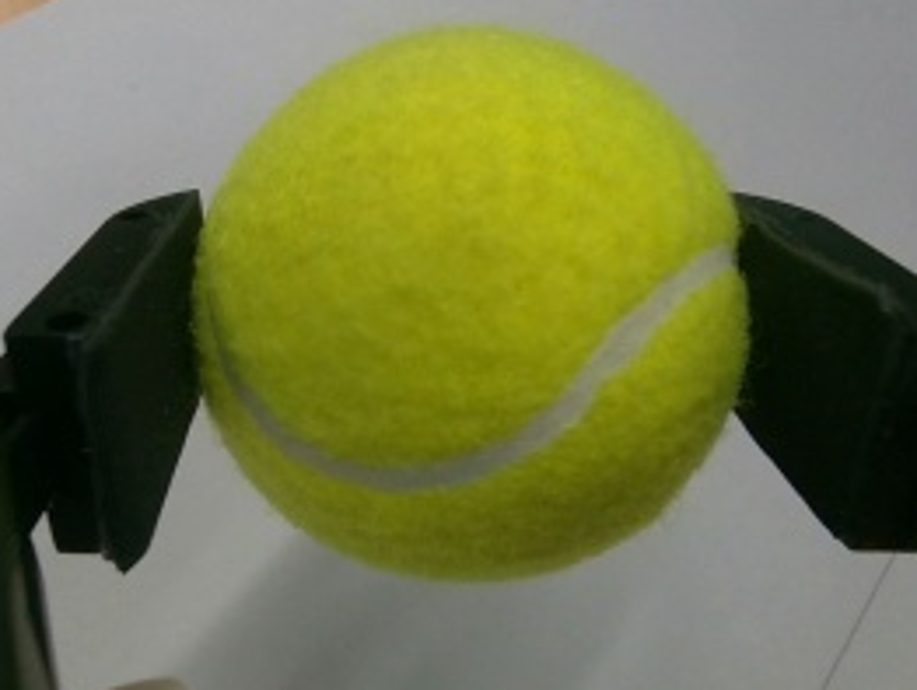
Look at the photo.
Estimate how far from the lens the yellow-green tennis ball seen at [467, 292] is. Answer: 6.1 cm
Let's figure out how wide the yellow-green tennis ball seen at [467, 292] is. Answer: 5.4 cm
